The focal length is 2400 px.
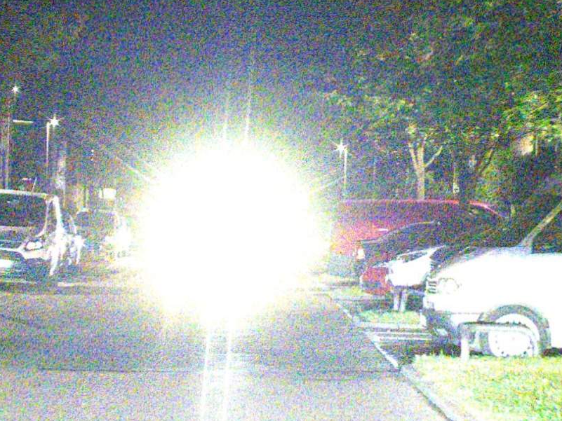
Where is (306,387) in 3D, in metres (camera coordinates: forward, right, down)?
(21.70, 0.23, 1.60)

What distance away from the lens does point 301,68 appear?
67.6 meters

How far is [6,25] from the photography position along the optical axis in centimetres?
4151

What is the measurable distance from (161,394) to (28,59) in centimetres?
2169

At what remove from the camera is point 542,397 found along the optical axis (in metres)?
19.0

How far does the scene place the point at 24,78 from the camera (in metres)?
40.7

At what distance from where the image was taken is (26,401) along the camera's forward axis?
19546 millimetres

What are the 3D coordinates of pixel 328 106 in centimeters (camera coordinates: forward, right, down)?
(5517, 107, -238)

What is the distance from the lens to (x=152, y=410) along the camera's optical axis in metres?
18.9

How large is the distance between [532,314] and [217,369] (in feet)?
10.6

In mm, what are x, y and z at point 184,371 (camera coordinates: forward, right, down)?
(24119, -968, 1613)

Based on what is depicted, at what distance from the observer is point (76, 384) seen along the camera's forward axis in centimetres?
2151

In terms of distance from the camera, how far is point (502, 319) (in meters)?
24.2

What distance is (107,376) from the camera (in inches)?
898
